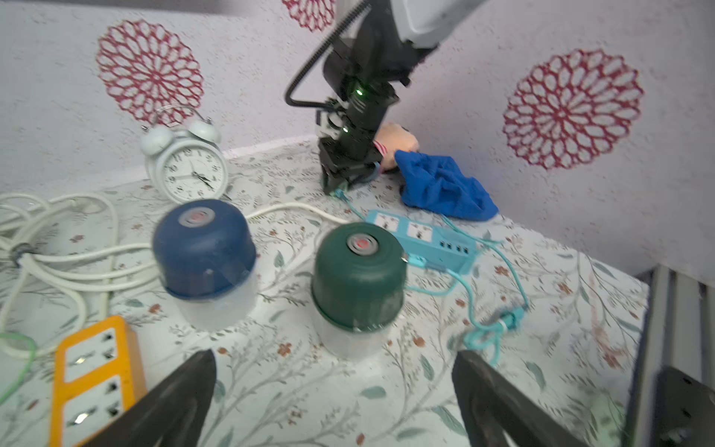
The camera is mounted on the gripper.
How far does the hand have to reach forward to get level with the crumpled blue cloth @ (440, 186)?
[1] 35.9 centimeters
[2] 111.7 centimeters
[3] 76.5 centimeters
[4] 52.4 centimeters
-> 1
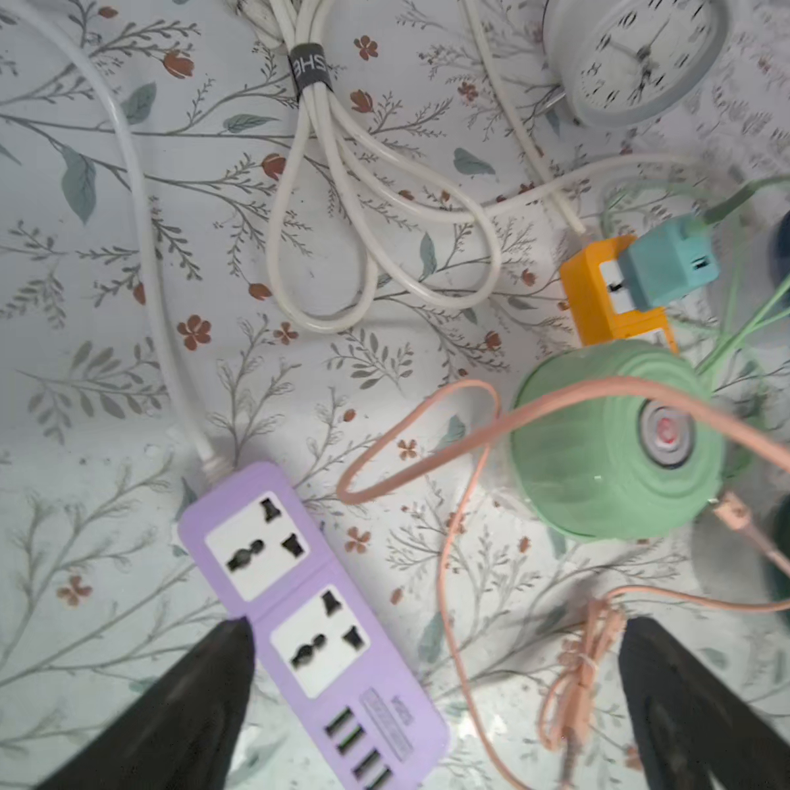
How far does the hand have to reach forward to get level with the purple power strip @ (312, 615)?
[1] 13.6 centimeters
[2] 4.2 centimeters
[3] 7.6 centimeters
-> 3
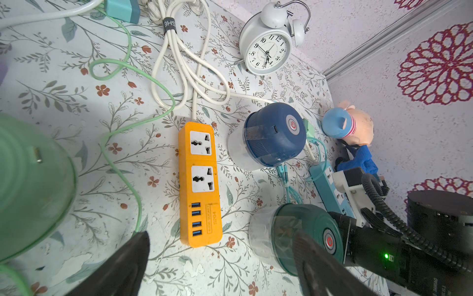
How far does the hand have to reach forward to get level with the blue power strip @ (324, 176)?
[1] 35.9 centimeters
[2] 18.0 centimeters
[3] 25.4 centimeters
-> 3
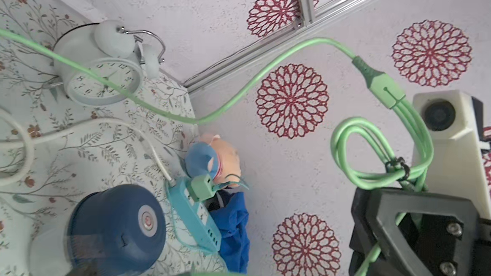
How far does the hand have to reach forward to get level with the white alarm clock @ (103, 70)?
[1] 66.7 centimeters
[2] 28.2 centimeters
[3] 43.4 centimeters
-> 2
